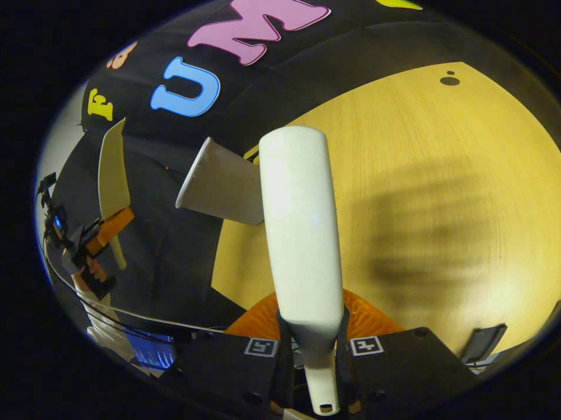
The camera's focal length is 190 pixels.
[request] Of the table seen at (457, 193) and the point seen at (302, 233), which one is farther from the camera? Use a full sentence.
[reply] Looking at the point seen at (302, 233) and the table seen at (457, 193), the one further back is the table.
[request] Figure out the depth difference between the surface at (339, 187) and the closer surface at (364, 212)
Give it in cm. Use a full sentence.
[reply] The additional distance from the camera to the surface at (339, 187), beyond the surface at (364, 212), is 7.0 cm.
[request] The surface at (420, 278) closer than 8 cm to the lens?
[reply] No
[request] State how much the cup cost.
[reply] Can't tell from the photo
[request] The surface at (166, 200) is how far from the camera? Give it in cm. Use a full sentence.
[reply] The camera sees the surface at (166, 200) at a depth of 83.0 cm.
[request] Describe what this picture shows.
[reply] A gripper with orange fingers holds a long white object near a white cup, with a light wooden surface and a black cloth bearing colorful letters behind it.
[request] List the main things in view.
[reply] Gripper, long white object, white cup, wooden surface, black cloth, colorful letters
